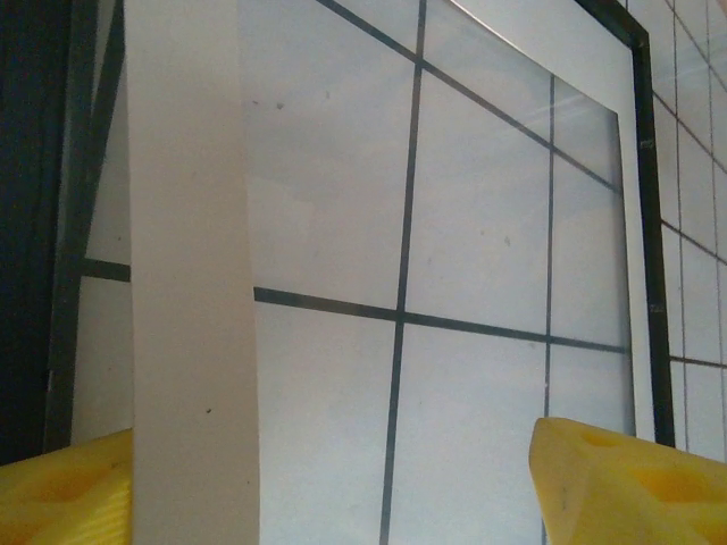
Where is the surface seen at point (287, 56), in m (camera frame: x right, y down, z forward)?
(-0.023, -0.067, 0.137)

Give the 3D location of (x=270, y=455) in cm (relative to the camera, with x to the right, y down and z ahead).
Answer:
(-2.5, 5.0, 12.4)

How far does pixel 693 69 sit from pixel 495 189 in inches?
14.13

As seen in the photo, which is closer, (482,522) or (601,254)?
(482,522)

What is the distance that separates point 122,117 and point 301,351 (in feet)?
0.25

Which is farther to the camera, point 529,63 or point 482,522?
point 529,63

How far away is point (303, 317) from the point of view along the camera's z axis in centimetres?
13.4

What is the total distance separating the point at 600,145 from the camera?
272mm

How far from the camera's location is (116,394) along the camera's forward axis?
0.10 m

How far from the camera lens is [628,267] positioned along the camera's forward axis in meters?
0.28

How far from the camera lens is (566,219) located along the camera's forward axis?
0.783 ft

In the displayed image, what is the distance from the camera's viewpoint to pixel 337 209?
144mm

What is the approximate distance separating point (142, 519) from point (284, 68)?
12.2cm

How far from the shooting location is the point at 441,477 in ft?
0.54

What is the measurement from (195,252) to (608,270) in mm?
258

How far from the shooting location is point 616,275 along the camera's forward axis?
0.27 meters
